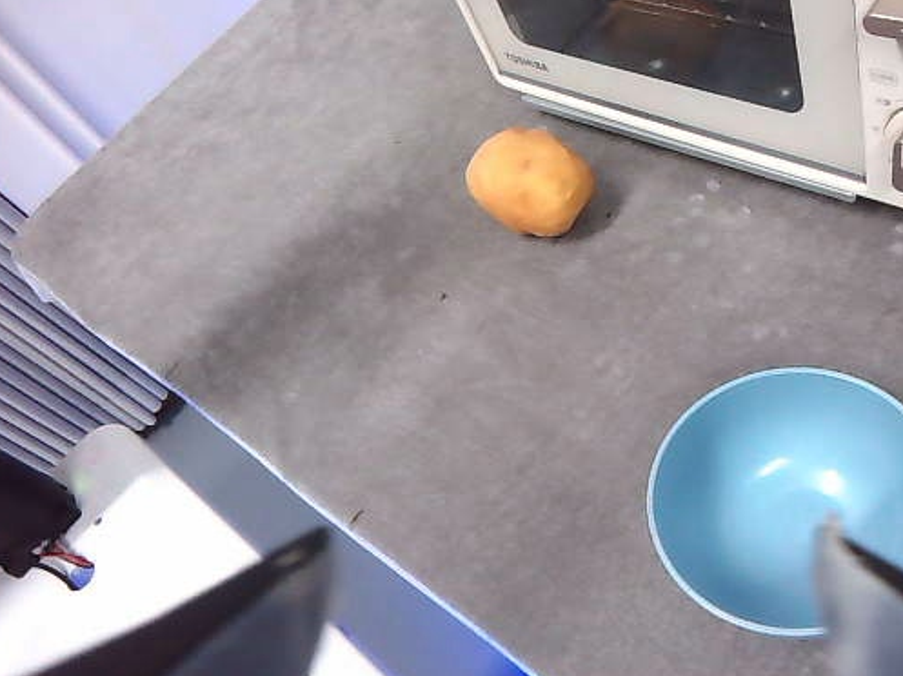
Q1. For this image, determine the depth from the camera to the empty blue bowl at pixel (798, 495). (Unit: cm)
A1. ~39.7 centimeters.

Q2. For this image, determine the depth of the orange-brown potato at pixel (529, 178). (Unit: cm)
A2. ~49.7 centimeters.

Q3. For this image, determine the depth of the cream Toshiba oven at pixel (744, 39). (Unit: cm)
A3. ~41.0 centimeters.

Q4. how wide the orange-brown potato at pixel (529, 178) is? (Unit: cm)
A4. ~8.1 centimeters.

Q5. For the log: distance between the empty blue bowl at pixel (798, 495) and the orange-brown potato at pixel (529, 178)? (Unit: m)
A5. ~0.246 meters.

